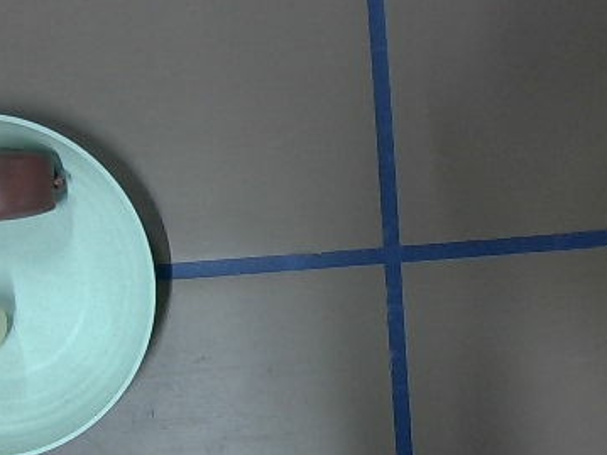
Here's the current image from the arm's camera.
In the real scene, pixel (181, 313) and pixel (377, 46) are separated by 7.8 inches, point to point.
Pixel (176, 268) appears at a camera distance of 18.5 inches.
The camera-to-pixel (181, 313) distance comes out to 18.5 inches.
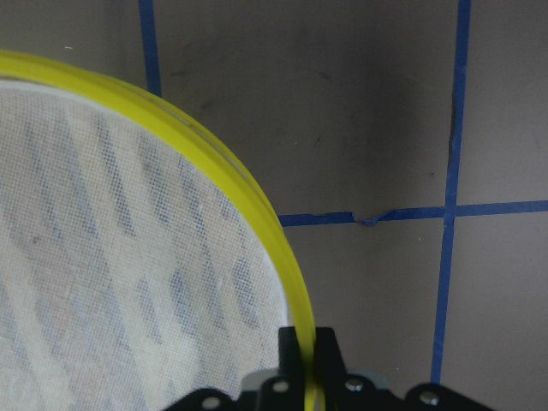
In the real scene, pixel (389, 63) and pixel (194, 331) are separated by 9.5 inches, point to point.
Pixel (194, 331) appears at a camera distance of 6.8 inches.
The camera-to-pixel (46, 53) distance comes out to 11.2 inches.
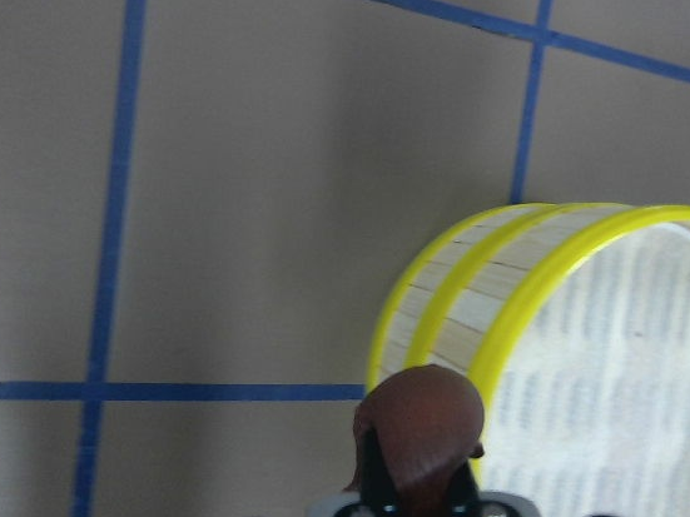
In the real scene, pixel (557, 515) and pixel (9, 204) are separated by 12.8 inches, point to point.
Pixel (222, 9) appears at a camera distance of 12.4 inches.
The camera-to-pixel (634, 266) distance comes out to 11.9 inches.
